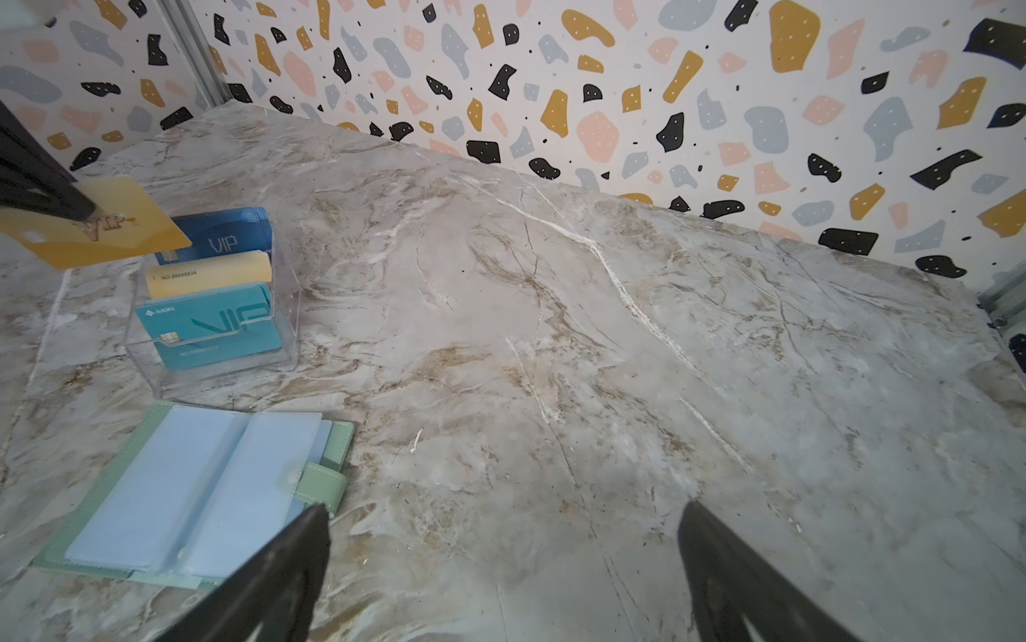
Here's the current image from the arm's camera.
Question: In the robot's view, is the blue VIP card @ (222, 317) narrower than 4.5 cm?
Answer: No.

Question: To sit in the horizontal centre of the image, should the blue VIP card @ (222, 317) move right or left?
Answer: right

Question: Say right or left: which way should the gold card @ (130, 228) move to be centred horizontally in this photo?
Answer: right

